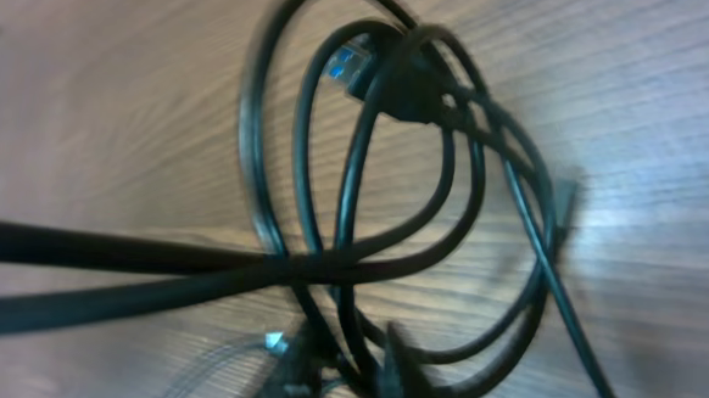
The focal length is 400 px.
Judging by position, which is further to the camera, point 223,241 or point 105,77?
point 105,77

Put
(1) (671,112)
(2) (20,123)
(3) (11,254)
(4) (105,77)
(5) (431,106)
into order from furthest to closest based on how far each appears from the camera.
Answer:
1. (2) (20,123)
2. (4) (105,77)
3. (1) (671,112)
4. (5) (431,106)
5. (3) (11,254)

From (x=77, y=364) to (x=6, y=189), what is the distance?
0.36 metres

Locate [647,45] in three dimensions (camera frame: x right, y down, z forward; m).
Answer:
(0.120, -0.063, 0.158)

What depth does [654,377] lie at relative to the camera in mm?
147

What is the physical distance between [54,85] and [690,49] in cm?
67.0

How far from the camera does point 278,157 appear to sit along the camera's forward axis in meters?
0.27

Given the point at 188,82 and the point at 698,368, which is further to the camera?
the point at 188,82

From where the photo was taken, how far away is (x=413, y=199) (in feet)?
0.69

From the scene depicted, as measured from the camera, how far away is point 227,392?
277 millimetres

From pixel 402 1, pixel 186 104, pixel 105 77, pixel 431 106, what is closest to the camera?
pixel 431 106

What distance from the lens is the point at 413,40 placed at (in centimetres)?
11.6

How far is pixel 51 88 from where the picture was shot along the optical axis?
0.54 metres

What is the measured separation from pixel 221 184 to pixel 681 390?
0.940 feet

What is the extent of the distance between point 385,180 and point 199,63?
0.22m

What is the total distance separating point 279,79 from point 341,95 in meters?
0.06

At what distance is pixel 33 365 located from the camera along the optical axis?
468 millimetres

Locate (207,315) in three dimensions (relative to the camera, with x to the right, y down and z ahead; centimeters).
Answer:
(-11.0, 8.8, 29.8)

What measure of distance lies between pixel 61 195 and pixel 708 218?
0.59 m

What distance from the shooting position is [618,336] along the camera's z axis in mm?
154

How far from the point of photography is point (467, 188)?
0.640 feet

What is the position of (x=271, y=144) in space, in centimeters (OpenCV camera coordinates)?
(-5.8, -3.8, 27.7)

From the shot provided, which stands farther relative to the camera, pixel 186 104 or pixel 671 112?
pixel 186 104
